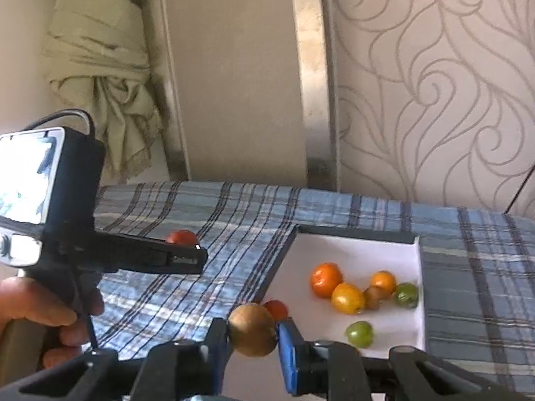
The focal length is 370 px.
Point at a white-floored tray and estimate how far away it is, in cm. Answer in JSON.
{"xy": [361, 252], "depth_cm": 48.1}
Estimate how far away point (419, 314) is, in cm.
36.1
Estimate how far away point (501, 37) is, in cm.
49.3
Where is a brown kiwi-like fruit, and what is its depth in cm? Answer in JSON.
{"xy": [253, 335], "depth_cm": 13.0}
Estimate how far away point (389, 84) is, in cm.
63.4
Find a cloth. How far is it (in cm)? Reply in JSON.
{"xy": [95, 47], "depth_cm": 62.1}
